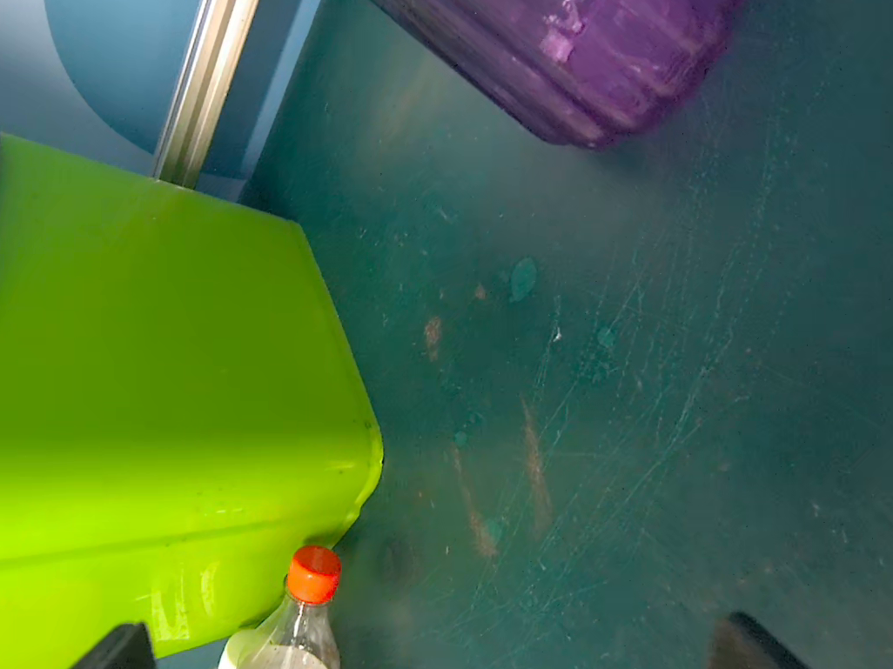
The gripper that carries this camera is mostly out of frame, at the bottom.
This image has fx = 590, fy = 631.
Moving straight along its axis, the tool tip reaches the level of the lime-green bin near (x=132, y=396) after seventeen centimetres.
Relative to the gripper, the lime-green bin near (x=132, y=396) is on the left.
